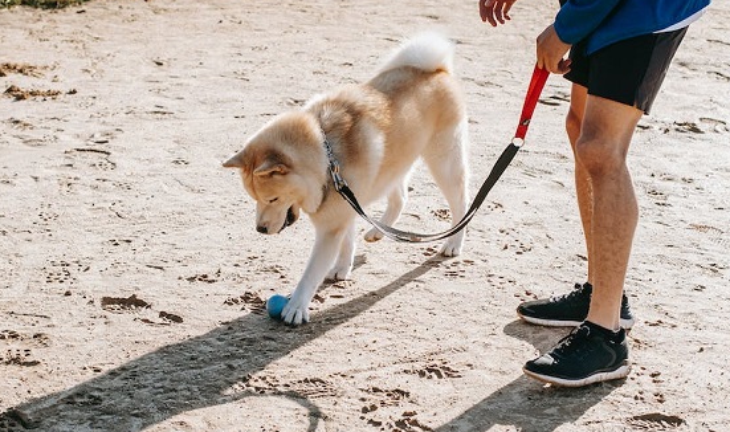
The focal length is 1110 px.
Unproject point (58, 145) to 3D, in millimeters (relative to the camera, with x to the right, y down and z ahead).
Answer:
(-1665, -386, 6014)

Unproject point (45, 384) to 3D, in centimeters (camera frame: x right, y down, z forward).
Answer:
(-109, 57, 377)

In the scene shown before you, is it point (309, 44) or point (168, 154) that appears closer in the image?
point (168, 154)

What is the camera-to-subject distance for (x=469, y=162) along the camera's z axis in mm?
6061

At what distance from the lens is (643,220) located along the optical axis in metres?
5.42

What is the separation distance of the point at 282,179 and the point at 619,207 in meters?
1.27

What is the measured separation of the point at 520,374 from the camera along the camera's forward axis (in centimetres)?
400

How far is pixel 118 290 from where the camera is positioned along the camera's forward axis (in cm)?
451

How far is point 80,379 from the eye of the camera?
151 inches

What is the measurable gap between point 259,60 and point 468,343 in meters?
3.96

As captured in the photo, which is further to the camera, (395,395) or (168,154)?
(168,154)

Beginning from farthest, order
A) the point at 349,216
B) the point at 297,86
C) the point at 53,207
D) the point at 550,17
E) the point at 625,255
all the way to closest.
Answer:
the point at 550,17 > the point at 297,86 > the point at 53,207 > the point at 349,216 > the point at 625,255

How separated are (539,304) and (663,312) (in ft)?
1.79

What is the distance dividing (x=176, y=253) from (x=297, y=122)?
3.05ft

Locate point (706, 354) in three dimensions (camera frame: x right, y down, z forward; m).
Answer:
(1.27, 0.51, 4.15)

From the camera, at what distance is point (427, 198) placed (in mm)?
5720

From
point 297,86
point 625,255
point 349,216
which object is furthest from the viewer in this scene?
point 297,86

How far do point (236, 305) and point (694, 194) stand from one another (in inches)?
103

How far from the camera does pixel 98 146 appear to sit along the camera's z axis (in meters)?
6.03

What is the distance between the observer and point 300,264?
492 centimetres

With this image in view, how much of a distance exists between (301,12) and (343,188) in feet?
16.3

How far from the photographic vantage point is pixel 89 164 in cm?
578

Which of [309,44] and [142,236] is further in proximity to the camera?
[309,44]
